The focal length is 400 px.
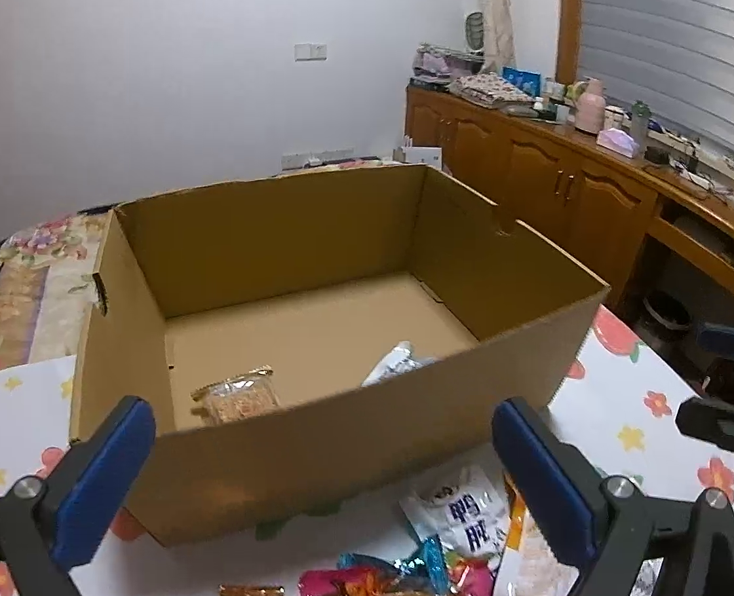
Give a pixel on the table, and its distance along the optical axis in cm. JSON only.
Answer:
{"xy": [649, 400], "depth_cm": 30.7}

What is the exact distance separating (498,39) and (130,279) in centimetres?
209.9

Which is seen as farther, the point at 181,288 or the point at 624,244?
the point at 624,244

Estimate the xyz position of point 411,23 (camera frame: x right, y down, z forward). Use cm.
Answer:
(28.7, -151.9, 185.7)

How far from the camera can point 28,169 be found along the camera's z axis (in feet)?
4.413

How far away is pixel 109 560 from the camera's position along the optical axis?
168 mm

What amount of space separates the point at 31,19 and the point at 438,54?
202.8cm

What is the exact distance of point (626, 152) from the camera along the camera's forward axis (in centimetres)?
118.6

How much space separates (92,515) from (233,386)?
8.10 inches

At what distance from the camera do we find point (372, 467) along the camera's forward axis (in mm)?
213

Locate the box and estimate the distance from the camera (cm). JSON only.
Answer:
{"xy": [328, 452], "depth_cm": 17.8}

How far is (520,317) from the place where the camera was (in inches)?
12.26

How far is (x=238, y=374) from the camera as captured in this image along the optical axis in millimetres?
310

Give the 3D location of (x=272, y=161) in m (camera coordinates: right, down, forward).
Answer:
(-0.490, -0.726, 2.009)

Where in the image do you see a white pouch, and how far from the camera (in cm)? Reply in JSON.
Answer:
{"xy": [460, 511], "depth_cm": 20.9}

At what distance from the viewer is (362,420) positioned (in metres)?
0.172

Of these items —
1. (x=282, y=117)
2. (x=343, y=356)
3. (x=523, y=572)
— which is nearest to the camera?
(x=523, y=572)

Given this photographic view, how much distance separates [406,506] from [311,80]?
206.1 cm

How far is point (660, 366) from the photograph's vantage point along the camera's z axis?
0.343 m

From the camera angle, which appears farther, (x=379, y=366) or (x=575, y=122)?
(x=575, y=122)

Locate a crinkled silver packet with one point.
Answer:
(393, 365)
